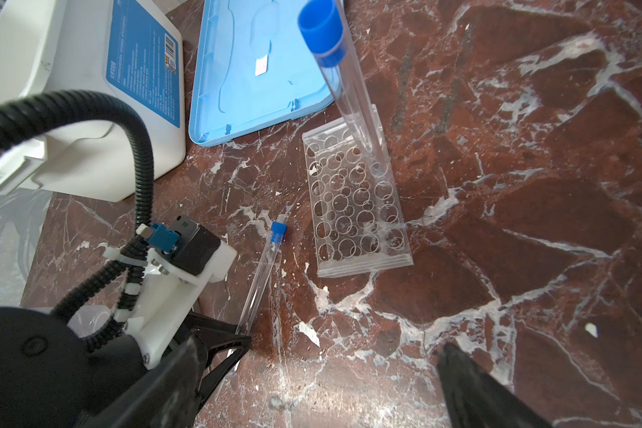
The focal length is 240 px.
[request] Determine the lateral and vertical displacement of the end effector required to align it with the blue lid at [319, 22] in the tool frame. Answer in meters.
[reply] The gripper should go 0.004 meters right and 0.107 meters up.
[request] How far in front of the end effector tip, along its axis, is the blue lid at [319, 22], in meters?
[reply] Looks like 0.047 meters.
